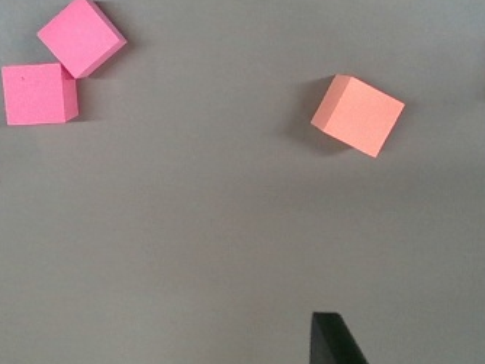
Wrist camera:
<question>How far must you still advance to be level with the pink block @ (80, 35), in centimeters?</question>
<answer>40.4 centimeters.</answer>
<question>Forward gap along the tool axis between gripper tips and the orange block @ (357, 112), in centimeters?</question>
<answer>39.6 centimeters.</answer>
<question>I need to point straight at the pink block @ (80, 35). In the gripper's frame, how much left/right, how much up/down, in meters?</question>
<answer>Left 0.089 meters, up 0.123 meters.</answer>
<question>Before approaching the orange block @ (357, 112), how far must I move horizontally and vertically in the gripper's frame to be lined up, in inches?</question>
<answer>Right 7.3 inches, up 1.9 inches.</answer>
